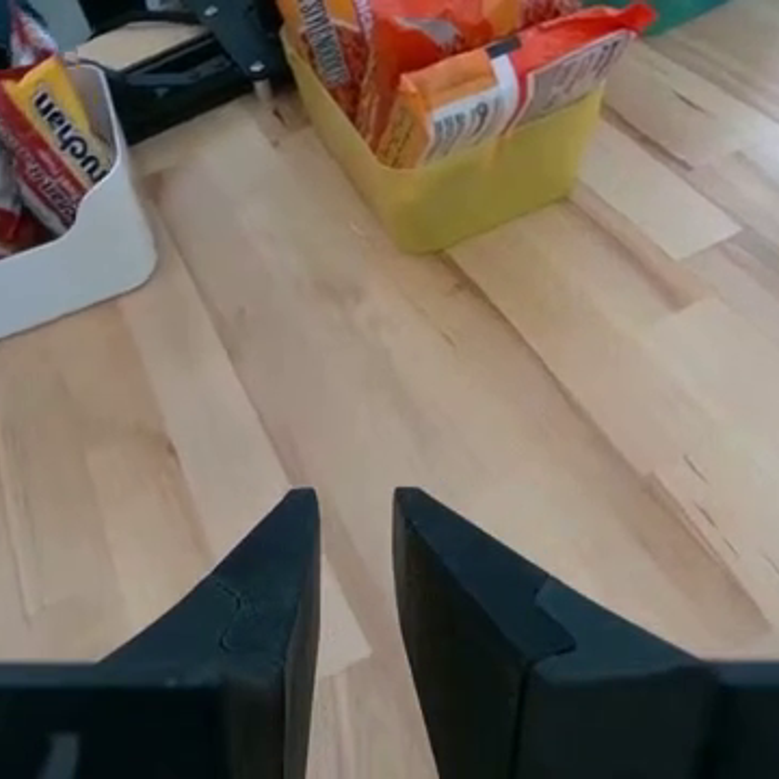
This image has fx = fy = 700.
Are both of these false from the camera's view: 'the orange-edged packet at column 500, row 85 is right of the gripper' and 'the gripper is left of the orange-edged packet at column 500, row 85'?
no

Which of left or right would make the claim 'the orange-edged packet at column 500, row 85 isn't on the gripper's ___' the truth, judging by the camera view?
left

